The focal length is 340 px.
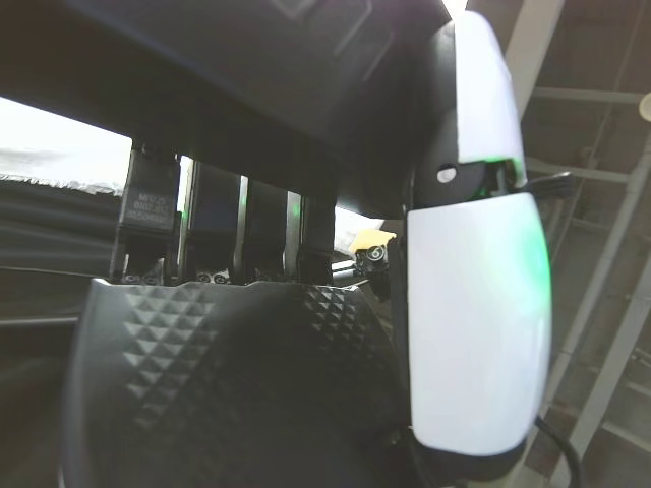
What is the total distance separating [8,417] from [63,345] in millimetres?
128

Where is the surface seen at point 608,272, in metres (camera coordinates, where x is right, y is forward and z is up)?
(1.605, 1.951, -0.028)

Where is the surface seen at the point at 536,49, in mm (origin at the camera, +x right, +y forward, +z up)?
(1230, 2023, 1345)

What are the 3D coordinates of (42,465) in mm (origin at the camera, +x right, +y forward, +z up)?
(-338, 373, -227)

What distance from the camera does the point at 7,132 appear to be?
0.257 metres

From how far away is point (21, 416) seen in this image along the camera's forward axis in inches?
15.49

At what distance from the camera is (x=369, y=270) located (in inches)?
17.22

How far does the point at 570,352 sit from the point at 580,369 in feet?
0.544

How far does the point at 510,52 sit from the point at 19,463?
8.794 ft

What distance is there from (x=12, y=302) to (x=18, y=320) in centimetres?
3.0

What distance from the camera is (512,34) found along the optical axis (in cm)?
203.3

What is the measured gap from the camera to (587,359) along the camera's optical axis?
2.035 m

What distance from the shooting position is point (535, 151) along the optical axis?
7.903 feet

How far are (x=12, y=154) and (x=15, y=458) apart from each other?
1.100ft

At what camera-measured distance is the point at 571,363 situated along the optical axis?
1993mm

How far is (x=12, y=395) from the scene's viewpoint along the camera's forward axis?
400 millimetres

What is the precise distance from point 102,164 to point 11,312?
0.311 metres

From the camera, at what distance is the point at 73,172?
29.7 cm
